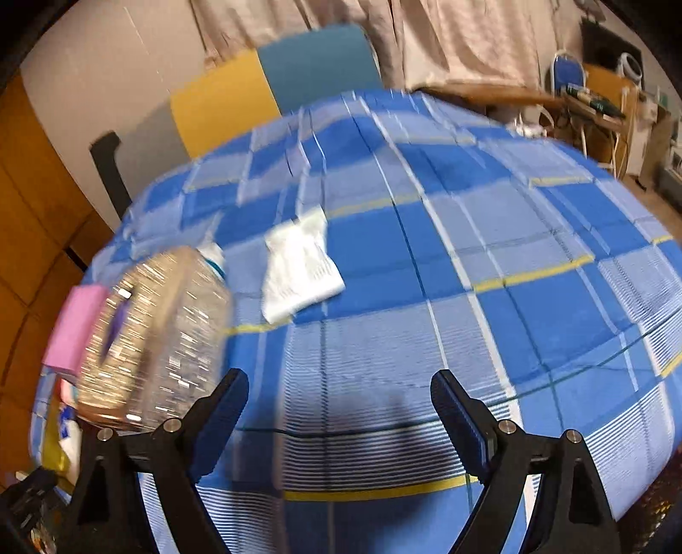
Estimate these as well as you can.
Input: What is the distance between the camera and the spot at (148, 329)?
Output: It's roughly 148 millimetres from the lens.
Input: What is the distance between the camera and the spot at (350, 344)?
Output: It's roughly 219 millimetres from the lens.
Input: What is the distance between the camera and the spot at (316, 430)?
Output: It's roughly 179 millimetres from the lens.
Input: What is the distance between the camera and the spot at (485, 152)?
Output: It's roughly 347 millimetres from the lens.
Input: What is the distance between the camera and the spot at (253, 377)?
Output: It's roughly 221 millimetres from the lens.
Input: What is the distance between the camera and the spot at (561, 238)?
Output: It's roughly 213 millimetres from the lens.
